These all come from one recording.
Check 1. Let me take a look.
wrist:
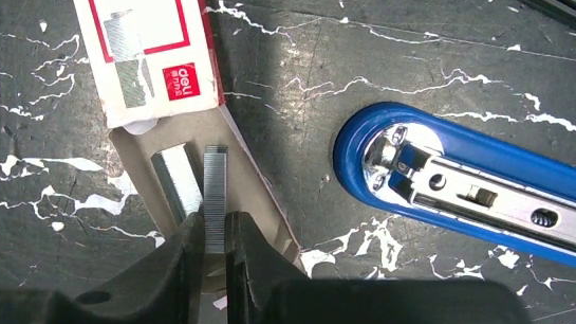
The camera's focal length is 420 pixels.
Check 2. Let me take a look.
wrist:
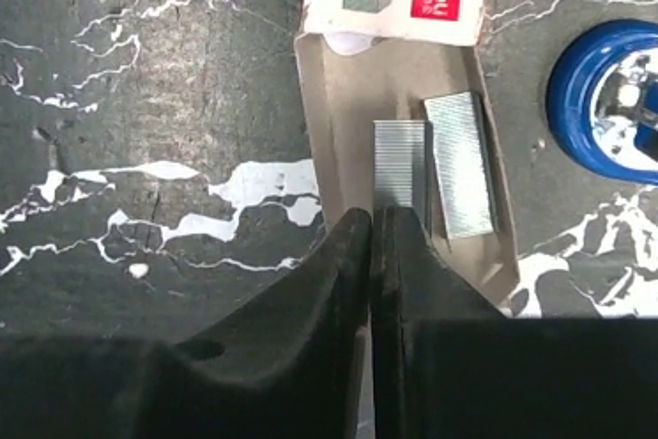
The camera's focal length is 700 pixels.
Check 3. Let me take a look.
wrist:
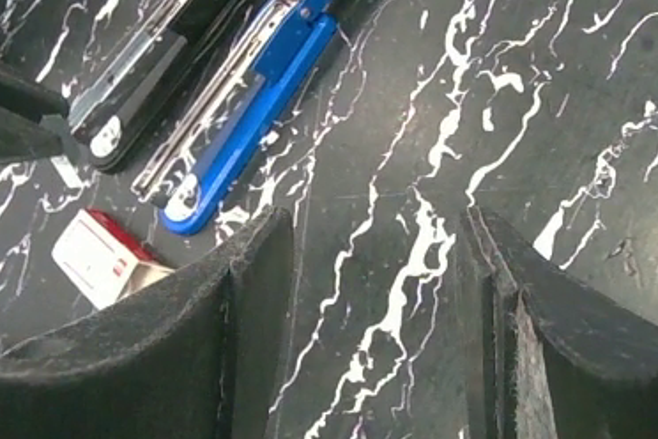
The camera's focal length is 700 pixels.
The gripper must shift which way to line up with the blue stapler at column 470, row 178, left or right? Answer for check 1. right
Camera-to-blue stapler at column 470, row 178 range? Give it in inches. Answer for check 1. 4.8
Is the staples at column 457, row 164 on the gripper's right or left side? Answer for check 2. right
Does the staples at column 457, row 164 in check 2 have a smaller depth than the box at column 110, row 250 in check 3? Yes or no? Yes
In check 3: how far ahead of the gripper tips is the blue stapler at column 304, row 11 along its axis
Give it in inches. 8.3
